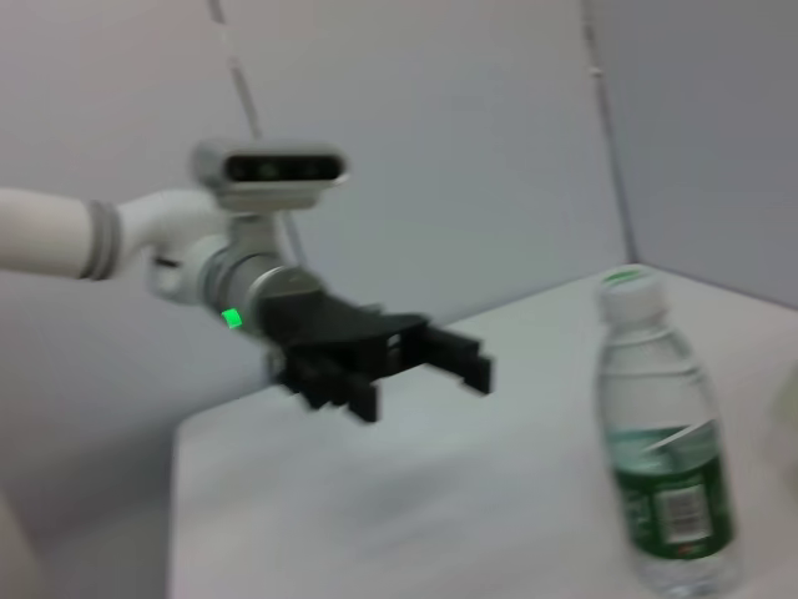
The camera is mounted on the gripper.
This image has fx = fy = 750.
What would you say the width of the bottle cap is?
A) 3.0 centimetres
B) 6.6 centimetres
A)
what is distance of the bottle cap to the camera
A) 17.8 centimetres
B) 77.2 centimetres
C) 37.1 centimetres
C)
